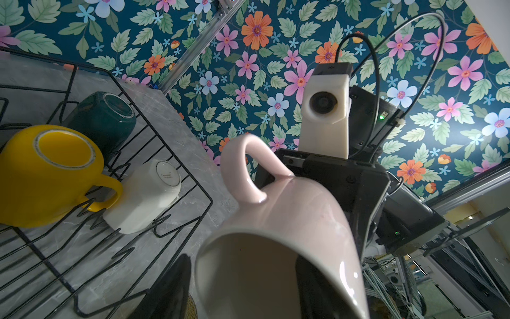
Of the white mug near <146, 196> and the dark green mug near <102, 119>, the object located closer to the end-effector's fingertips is the white mug.
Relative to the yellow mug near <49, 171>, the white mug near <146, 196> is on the right in the image.
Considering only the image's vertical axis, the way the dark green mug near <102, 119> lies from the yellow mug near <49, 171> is up.
